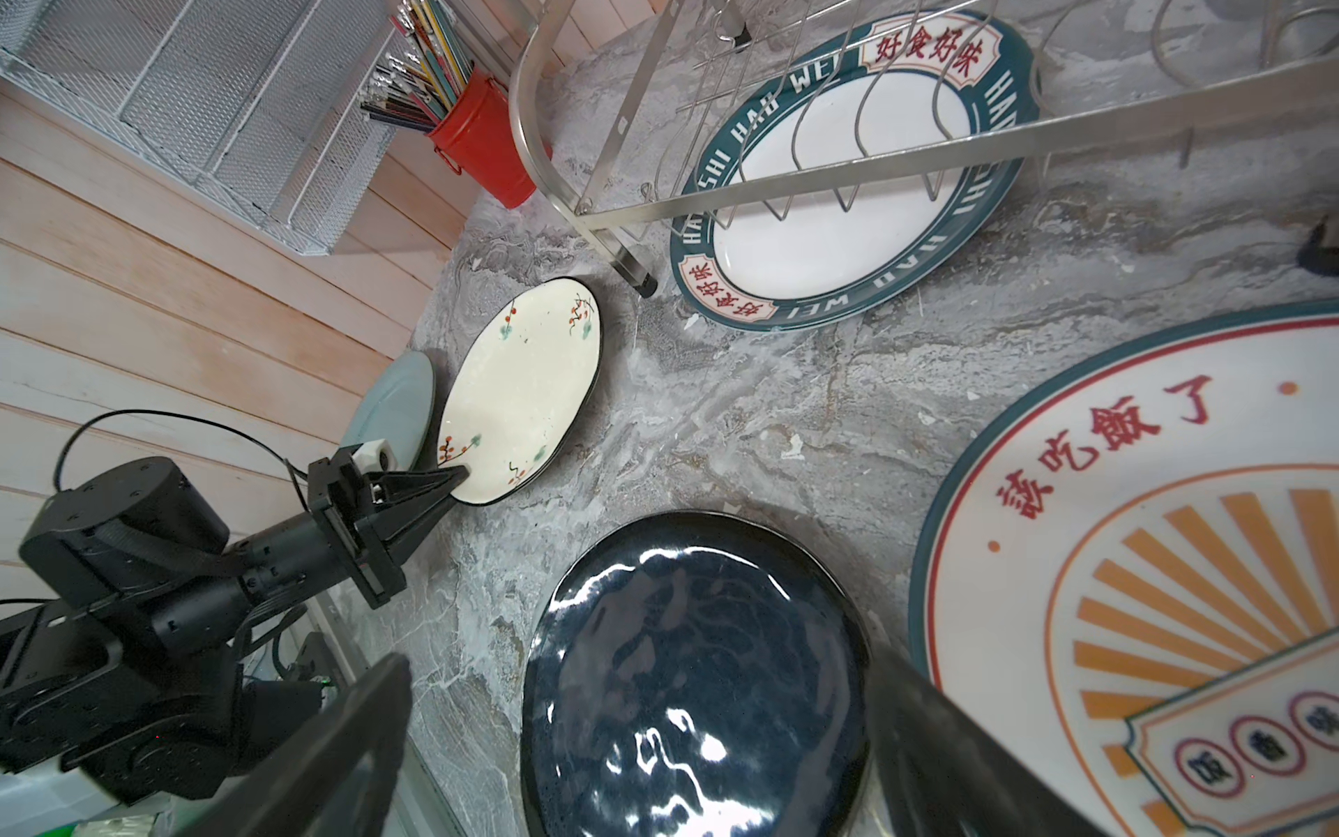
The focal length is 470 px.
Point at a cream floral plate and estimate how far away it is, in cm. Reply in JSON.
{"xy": [523, 388], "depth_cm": 41.4}
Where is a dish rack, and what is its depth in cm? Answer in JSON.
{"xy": [216, 85], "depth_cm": 46.6}
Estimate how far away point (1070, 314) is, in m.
0.191
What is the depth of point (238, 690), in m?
0.345
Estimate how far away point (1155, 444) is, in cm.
15.5
